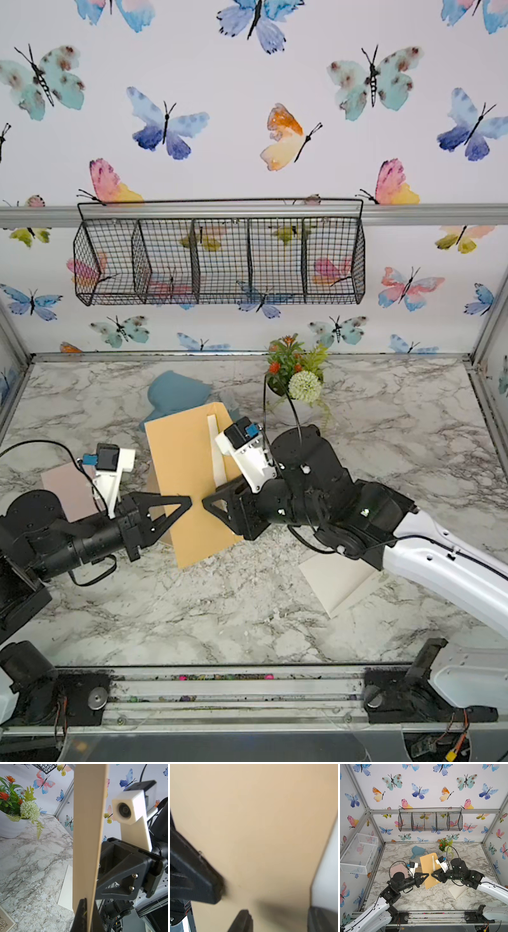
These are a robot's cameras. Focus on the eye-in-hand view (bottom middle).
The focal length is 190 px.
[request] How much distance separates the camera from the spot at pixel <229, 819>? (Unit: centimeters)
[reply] 8.3 centimeters
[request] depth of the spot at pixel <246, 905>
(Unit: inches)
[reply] 4.2 inches
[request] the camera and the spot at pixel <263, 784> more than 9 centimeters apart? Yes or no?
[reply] no
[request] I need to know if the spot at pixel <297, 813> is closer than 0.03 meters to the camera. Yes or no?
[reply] no
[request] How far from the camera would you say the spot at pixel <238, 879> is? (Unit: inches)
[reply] 3.9 inches
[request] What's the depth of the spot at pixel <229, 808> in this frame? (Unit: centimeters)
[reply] 7.9 centimeters
